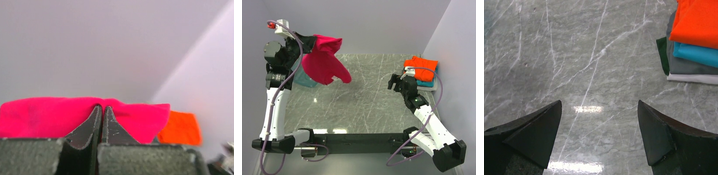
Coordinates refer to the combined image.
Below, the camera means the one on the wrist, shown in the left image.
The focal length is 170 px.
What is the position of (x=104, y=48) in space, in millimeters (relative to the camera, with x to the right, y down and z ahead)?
(-46, -143, 632)

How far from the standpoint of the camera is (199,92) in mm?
873

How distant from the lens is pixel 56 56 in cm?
56.0

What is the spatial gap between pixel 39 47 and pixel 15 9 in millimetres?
122

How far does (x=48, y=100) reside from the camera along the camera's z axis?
0.518 ft

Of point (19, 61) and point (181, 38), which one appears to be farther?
point (181, 38)

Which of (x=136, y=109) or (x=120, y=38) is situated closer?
(x=136, y=109)

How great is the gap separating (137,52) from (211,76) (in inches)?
15.26

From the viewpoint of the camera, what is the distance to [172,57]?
0.88m

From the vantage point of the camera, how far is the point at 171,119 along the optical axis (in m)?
0.83

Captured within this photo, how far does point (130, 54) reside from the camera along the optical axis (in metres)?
0.71

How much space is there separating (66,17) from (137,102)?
2.306 ft

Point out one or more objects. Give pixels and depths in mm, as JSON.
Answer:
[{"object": "shirt", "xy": [38, 117], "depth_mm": 156}]

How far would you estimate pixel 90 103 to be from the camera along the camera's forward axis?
0.510 feet

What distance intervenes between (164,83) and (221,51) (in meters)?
0.34

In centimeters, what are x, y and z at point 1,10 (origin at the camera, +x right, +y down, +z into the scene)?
(-27.7, -18.6, 39.8)

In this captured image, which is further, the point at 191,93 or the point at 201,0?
the point at 191,93

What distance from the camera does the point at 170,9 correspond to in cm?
64.0
